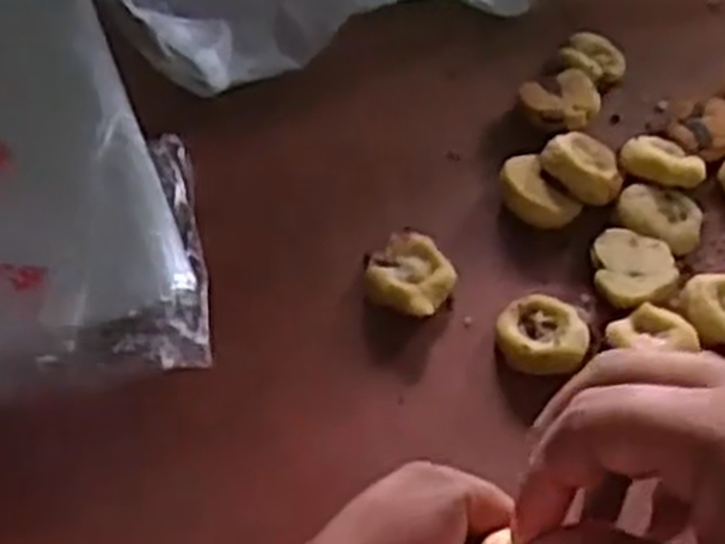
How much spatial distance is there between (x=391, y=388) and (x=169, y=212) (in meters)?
0.12

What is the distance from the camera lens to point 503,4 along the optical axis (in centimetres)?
58.5

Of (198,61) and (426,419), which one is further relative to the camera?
(198,61)

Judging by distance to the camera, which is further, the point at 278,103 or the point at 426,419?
the point at 278,103

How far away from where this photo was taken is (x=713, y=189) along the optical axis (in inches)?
20.45

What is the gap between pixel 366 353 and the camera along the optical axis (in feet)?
1.52

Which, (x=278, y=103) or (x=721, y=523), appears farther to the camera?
(x=278, y=103)

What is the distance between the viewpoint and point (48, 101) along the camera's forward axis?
1.670 feet

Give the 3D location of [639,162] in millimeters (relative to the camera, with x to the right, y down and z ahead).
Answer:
(130, -51, 501)

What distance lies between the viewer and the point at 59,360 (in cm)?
42.5

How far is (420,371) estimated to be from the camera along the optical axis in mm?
460

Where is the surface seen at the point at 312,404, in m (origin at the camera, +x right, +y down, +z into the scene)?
(-0.020, 0.054, 0.447)

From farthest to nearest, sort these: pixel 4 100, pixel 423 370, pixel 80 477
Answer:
pixel 4 100, pixel 423 370, pixel 80 477

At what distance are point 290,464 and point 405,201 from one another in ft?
0.47

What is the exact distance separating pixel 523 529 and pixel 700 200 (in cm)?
27.0

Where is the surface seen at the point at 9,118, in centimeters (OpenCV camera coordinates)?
(-16.1, -7.0, 50.2)

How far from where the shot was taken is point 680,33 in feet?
1.95

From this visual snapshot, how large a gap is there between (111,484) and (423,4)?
30.1 cm

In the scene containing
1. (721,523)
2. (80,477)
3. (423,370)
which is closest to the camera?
(721,523)

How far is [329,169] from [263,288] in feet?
0.26

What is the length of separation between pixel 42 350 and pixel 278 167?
0.14m

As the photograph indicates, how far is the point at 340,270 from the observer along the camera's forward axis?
484 mm

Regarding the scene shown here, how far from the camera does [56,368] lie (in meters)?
0.42
